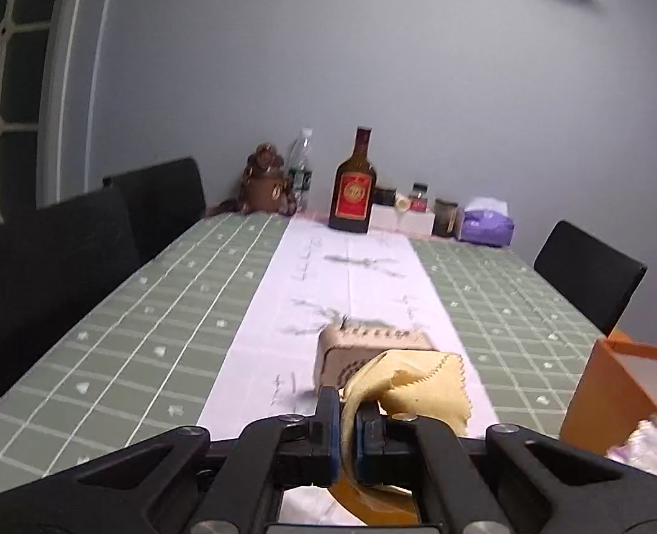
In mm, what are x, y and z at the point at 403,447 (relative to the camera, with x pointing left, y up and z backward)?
(-17, -41, -99)

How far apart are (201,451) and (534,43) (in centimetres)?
135.4

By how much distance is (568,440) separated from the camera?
0.40 metres

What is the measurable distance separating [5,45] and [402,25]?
1.35 metres

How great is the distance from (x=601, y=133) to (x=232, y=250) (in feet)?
3.62

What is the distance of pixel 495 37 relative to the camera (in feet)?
3.62

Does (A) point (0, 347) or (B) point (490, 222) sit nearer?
(A) point (0, 347)

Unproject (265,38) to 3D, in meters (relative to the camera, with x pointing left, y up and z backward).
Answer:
(0.173, 0.607, -1.125)

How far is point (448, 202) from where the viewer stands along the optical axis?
1216mm

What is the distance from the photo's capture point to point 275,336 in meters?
0.56

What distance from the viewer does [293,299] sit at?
67.8 centimetres

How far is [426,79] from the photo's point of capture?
1.15 m

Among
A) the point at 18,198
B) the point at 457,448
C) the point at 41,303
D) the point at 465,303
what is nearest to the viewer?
the point at 457,448

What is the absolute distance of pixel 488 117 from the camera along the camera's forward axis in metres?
1.18

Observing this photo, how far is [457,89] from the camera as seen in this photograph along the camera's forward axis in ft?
3.79

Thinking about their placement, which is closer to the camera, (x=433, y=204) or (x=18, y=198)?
(x=433, y=204)

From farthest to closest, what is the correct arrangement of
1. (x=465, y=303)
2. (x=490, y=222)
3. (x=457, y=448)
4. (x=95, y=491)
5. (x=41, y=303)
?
(x=490, y=222)
(x=465, y=303)
(x=41, y=303)
(x=457, y=448)
(x=95, y=491)

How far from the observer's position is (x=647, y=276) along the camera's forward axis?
4.291ft

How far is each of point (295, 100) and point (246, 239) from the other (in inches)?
18.14

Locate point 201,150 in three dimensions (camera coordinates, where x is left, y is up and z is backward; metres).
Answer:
(0.350, 0.322, -1.219)

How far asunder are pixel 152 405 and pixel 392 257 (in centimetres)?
65.4

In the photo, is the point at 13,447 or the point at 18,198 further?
the point at 18,198

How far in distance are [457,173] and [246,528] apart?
125.7 cm
